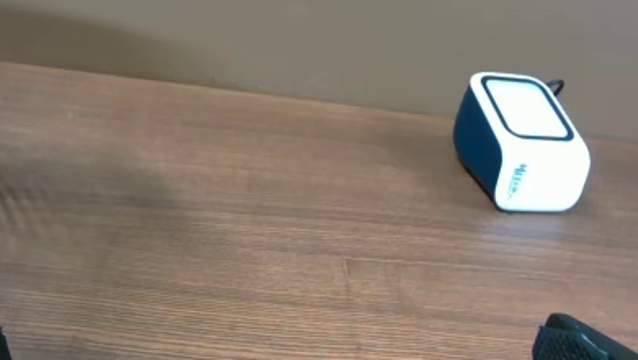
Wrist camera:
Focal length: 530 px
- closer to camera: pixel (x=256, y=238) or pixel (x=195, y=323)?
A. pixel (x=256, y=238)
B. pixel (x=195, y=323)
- B
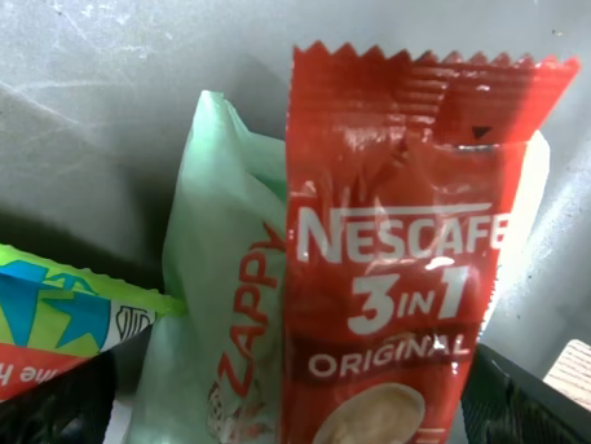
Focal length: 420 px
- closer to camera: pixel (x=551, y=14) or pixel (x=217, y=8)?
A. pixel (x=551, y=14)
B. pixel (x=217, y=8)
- B
